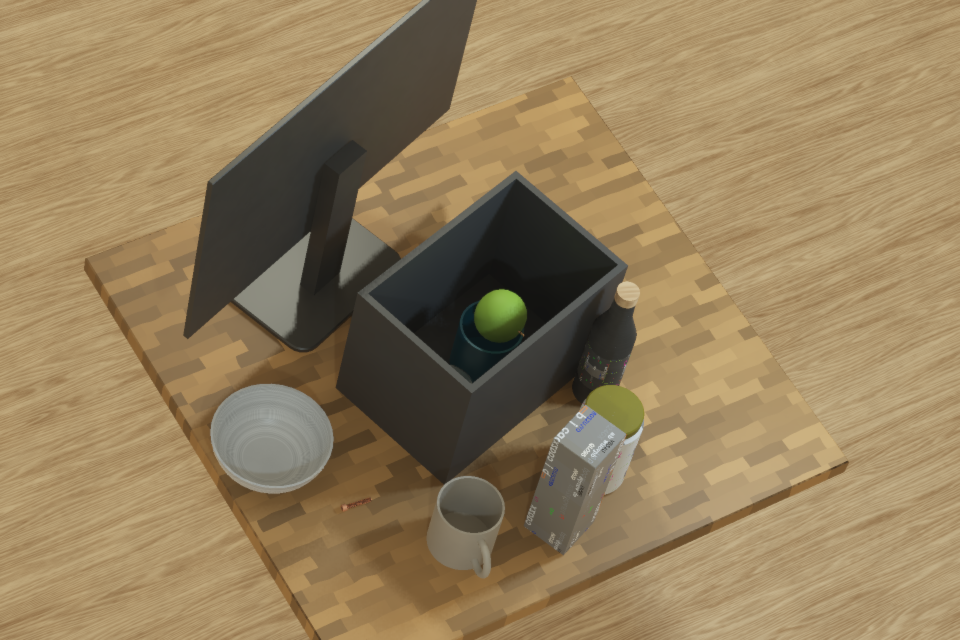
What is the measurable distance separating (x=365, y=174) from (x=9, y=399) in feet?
3.385

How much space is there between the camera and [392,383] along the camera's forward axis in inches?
163.68

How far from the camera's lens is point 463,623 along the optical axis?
409.9cm

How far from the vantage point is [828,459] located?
4.333 meters

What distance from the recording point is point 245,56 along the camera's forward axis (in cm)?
553.8

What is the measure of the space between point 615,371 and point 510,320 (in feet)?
0.517

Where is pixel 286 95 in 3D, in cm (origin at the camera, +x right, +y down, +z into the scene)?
(-32.9, -38.1, 550.5)

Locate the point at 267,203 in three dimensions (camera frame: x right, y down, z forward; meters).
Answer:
(-0.265, -0.145, 4.046)

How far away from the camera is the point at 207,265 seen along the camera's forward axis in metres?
4.009

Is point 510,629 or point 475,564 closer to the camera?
point 475,564

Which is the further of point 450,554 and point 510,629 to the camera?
point 510,629

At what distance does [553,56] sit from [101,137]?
81.6 centimetres

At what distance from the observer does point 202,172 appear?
17.663 feet

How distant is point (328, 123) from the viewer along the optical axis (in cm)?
404.6

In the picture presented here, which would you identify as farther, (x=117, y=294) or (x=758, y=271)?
(x=758, y=271)

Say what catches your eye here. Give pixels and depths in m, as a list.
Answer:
- box (574,479): 4.051 m
- bowl (271,438): 4.203 m

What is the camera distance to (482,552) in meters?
4.076

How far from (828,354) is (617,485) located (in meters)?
1.225
